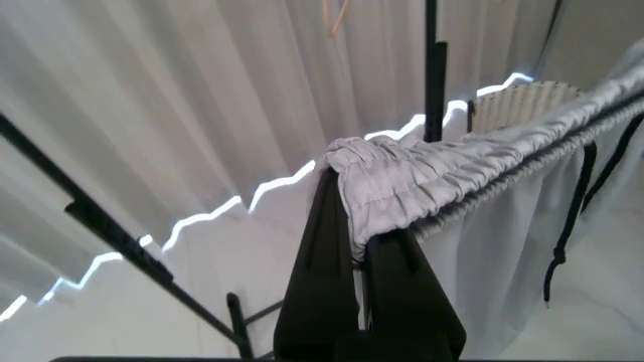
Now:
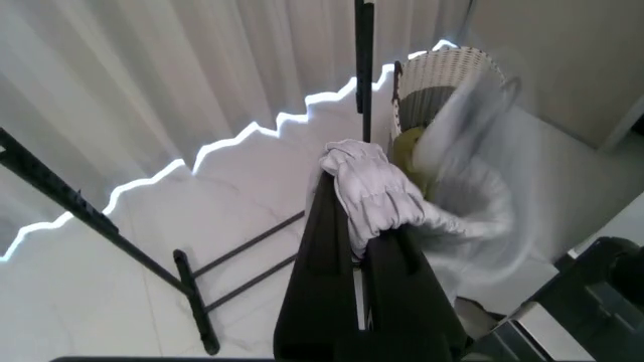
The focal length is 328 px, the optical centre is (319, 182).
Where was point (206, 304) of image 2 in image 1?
[256, 356]
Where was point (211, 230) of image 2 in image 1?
[265, 273]
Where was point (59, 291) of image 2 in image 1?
[119, 325]
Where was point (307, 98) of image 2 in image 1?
[366, 136]
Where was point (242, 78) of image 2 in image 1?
[301, 118]
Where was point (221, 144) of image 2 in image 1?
[279, 182]
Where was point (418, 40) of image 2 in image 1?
[486, 74]
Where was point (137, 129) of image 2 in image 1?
[200, 168]
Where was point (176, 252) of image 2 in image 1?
[229, 296]
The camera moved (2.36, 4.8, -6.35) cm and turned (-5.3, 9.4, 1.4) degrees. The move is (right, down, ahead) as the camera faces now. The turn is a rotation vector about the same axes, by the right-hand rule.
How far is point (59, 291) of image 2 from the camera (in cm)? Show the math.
In image 1: (119, 325)
Lens distortion: small
Corrected for the turn = (119, 325) rotated by (5.3, -9.4, -1.4) degrees = (50, 311)
Parallax in y = 311 - 291 = 20 px
Pixels from centre = 311 - 182 = 129 px
Depth = (focal length × move down - pixels from centre × move ahead) / parallax = (328 × 4.8 - 129 × (-6.35)) / 20 = (1574.4 - (-819.15)) / 20 = 2393.55 / 20 = 119.7 cm
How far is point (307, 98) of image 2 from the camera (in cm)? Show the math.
In image 1: (366, 136)
Lens distortion: small
Corrected for the turn = (366, 136) rotated by (5.3, -9.4, -1.4) degrees = (311, 105)
Parallax in y = 105 - 98 = 7 px, too small to triangulate
Depth by eye ≈ 161.8 cm
